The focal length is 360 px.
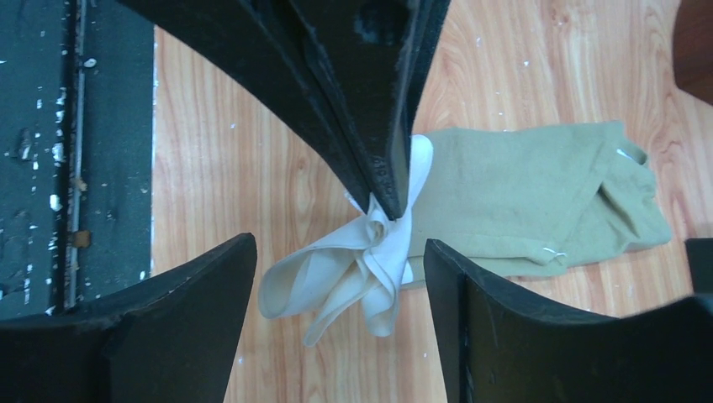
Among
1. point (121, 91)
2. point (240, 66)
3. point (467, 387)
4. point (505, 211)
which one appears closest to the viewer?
point (240, 66)

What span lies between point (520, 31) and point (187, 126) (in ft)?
0.766

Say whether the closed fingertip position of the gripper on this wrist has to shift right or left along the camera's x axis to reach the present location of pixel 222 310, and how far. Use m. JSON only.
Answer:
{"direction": "left", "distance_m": 0.034}

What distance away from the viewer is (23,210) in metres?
0.160

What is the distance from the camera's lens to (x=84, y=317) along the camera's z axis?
0.067m

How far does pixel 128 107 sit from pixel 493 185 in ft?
0.721

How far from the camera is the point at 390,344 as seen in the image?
196mm

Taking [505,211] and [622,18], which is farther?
[622,18]

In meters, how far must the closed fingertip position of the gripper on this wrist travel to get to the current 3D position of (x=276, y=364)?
0.077

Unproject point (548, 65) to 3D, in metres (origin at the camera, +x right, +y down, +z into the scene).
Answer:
(0.142, -0.097, 0.260)

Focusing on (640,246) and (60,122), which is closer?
(60,122)

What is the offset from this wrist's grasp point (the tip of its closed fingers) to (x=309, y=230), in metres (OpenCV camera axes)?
(-0.017, -0.001, 0.044)

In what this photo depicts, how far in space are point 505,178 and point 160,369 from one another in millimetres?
216

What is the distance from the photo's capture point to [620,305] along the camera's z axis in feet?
0.796

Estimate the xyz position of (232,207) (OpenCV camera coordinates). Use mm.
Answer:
(-62, 4, 185)

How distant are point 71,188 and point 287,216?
4.30 inches

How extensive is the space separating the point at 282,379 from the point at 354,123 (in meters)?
0.150

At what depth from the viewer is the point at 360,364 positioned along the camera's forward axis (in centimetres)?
18.9

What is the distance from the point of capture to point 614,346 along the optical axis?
0.145 ft

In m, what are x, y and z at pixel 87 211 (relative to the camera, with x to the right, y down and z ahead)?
(-0.137, 0.006, 0.185)

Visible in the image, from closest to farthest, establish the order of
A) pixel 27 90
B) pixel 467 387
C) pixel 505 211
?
pixel 467 387 → pixel 27 90 → pixel 505 211

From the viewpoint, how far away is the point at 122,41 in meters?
0.200

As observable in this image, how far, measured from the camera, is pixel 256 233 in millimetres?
186

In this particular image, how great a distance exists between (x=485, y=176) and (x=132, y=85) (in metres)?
0.214

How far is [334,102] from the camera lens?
0.240 feet

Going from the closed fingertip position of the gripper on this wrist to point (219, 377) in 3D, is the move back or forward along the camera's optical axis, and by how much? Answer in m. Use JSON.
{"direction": "back", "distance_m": 0.042}

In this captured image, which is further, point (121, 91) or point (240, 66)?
point (121, 91)
